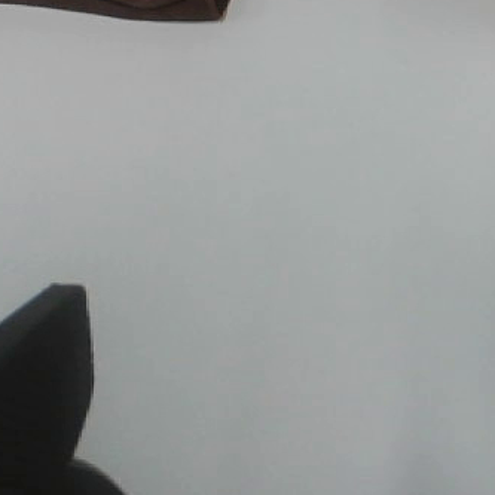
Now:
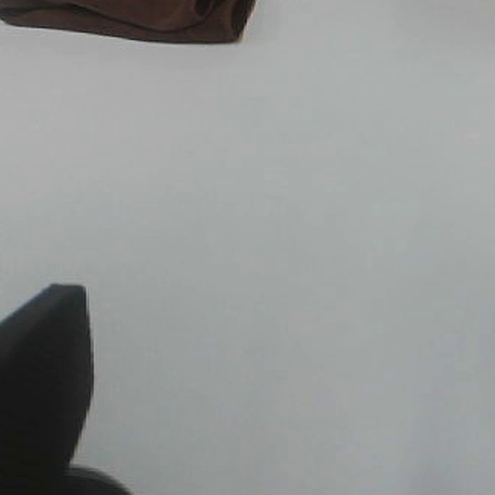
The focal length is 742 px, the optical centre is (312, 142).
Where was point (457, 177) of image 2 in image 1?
[443, 158]
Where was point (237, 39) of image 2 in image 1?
[220, 17]
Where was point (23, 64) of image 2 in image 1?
[1, 43]
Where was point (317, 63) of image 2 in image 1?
[302, 41]
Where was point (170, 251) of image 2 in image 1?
[153, 235]
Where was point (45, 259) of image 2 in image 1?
[26, 243]
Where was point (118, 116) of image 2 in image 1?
[99, 97]
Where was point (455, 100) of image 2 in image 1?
[442, 79]
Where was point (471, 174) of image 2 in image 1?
[458, 155]
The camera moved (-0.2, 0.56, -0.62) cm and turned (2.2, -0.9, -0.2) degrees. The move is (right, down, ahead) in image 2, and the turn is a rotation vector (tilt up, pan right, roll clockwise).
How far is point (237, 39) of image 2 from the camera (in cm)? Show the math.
Match in image 1: (220, 17)
Lens distortion: small
Corrected for the turn = (220, 17) rotated by (-2.2, 0.9, 0.2) degrees = (233, 46)
Parallax in y = 46 - 39 = 7 px, too small to triangulate
Estimated depth ≈ 50.8 cm
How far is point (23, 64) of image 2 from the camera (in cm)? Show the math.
Match in image 1: (1, 43)
Lens distortion: small
Corrected for the turn = (1, 43) rotated by (-2.2, 0.9, 0.2) degrees = (16, 71)
Parallax in x = 16 - 23 = -7 px, too small to triangulate
Estimated depth ≈ 50.0 cm
